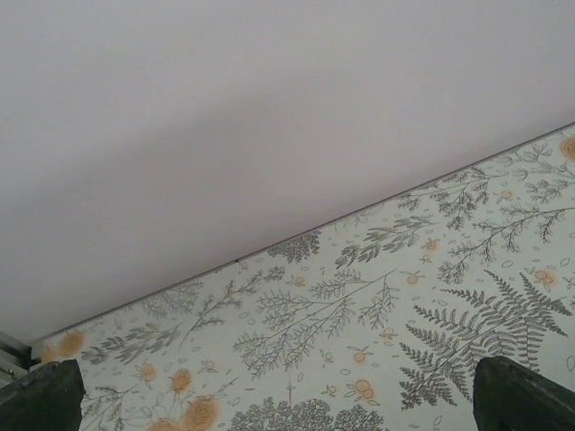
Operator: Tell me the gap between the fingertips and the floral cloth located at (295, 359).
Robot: Roughly 286 mm.
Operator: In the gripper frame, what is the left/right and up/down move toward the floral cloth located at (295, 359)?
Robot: Right: 20 mm, then down: 187 mm.
